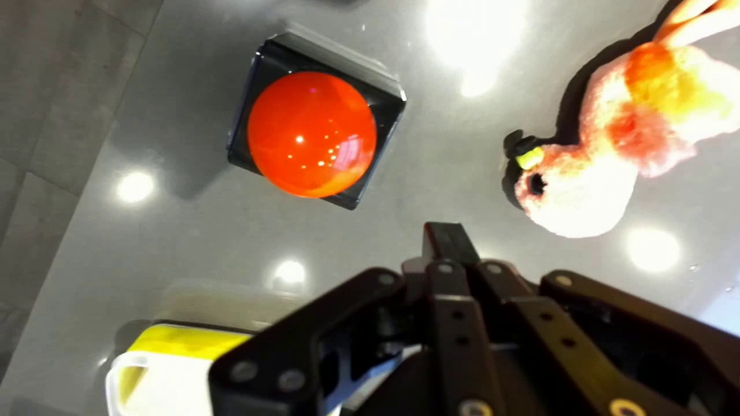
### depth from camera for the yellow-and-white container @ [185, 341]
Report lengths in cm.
44.4 centimetres

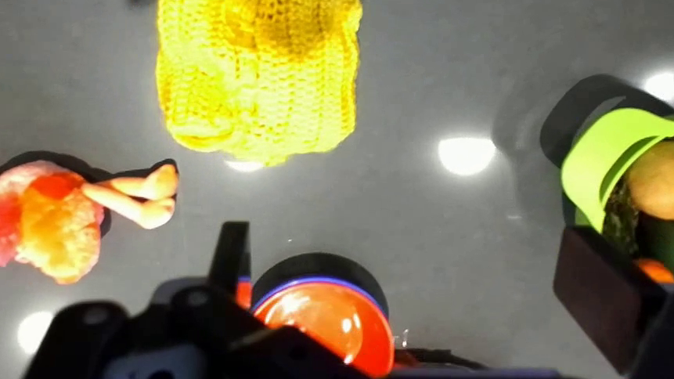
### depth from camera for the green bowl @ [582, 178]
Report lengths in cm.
45.7 centimetres

